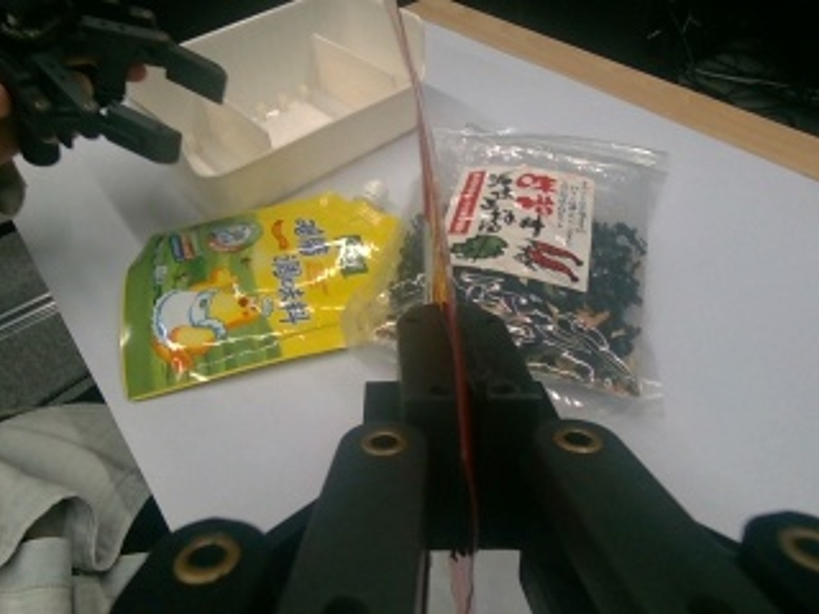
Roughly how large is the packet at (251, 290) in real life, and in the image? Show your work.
True size ≈ 18.4 cm
Edge pixels: (125, 322), (396, 255)
Size in the image = √((396 − 125)² + (322 − 255)²) = 279 px
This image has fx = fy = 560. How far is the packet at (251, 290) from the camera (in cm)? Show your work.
Depth = focal length × true size ÷ size in the image = 560 × 18.4 ÷ 279 = 36.9 cm
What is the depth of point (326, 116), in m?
0.538
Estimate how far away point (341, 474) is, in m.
0.064
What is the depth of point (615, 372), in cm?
30.5
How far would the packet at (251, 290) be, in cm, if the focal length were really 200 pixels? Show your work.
Depth = focal length × true size ÷ size in the image = 200 × 18.4 ÷ 279 = 13.2 cm
